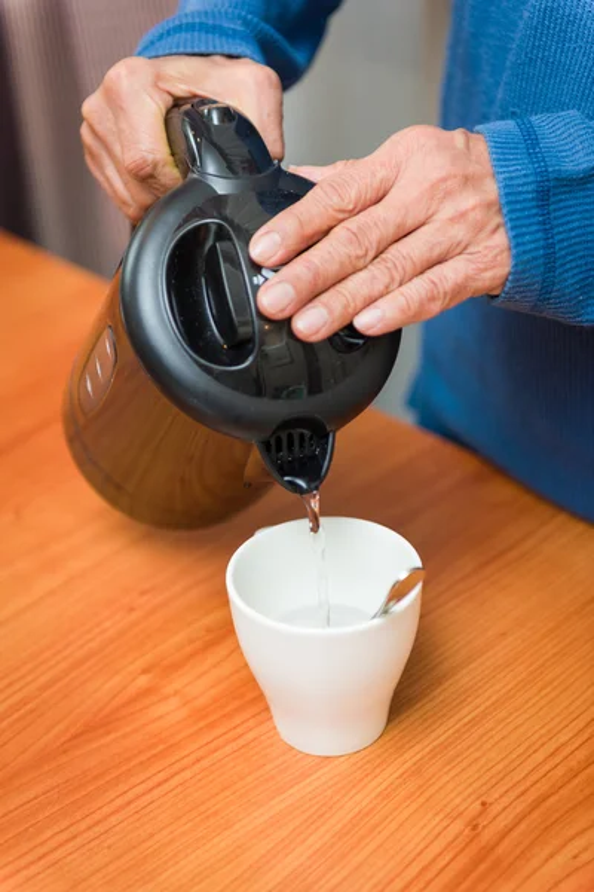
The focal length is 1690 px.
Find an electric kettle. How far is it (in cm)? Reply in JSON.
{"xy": [210, 348], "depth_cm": 76.0}
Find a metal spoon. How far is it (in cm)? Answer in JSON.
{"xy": [400, 589], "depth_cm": 80.4}
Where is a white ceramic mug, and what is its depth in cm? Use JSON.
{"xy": [325, 660], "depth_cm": 78.5}
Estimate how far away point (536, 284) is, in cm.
85.6
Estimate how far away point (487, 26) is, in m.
1.02
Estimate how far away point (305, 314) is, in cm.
76.5
